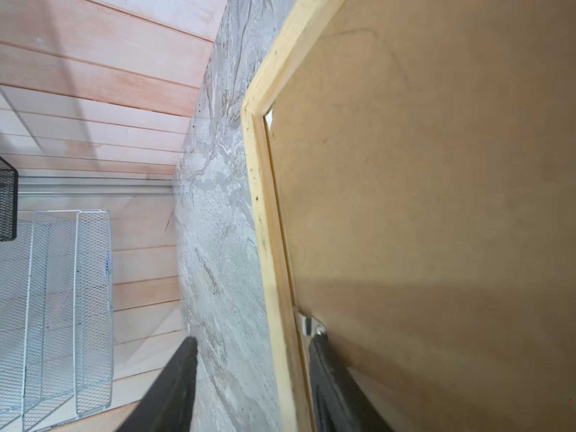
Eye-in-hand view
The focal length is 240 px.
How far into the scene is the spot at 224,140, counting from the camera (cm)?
22.1 cm.

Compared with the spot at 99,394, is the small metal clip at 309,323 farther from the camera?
No.

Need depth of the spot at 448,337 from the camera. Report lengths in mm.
63 mm.

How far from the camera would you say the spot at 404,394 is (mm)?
72 mm.

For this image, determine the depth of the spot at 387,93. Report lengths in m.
0.072 m.

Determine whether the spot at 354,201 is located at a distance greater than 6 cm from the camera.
Yes.

